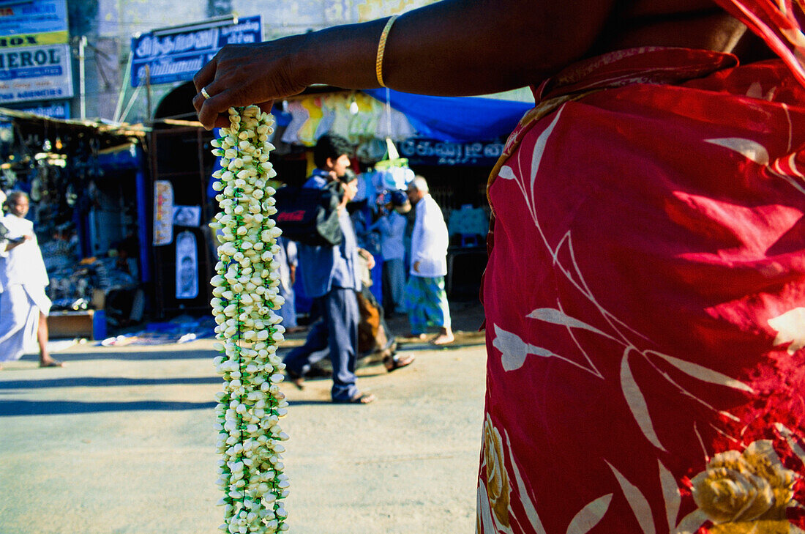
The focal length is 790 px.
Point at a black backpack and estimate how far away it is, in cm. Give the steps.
Position in the image: (310, 214)
Edge pixels: (274, 197), (340, 227)
Size in the image = √((340 - 274)² + (227 - 197)²) = 72 px
Real size ≈ 46.2 cm
Depth = focal length · real size / size in the image = 790 · 46.2 / 72 = 506.9 cm
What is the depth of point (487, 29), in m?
2.136
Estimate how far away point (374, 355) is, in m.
5.874
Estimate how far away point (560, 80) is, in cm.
219.7
